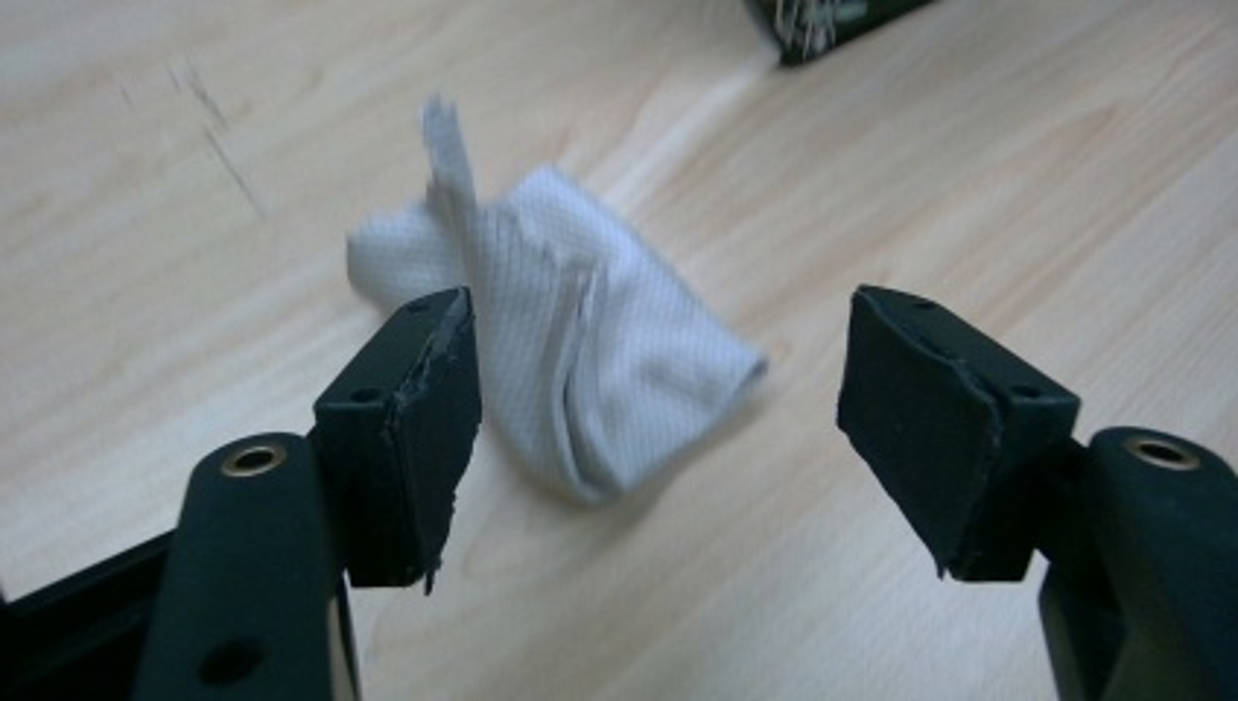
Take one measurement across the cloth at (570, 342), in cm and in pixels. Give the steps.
True span ≈ 10.9 cm
Endpoints: (424, 202), (681, 449)
Apparent span = sqrt((681 - 424)^2 + (449 - 202)^2) = 356 px
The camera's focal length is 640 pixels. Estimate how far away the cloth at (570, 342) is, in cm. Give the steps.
Depth = focal length * true span / apparent span = 640 * 10.9 / 356 = 19.6 cm
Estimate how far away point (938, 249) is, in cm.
23.2
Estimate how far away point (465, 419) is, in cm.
9.7
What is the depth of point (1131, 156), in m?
0.255
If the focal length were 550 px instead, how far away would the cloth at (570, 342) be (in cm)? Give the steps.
Depth = focal length * true span / apparent span = 550 * 10.9 / 356 = 16.8 cm
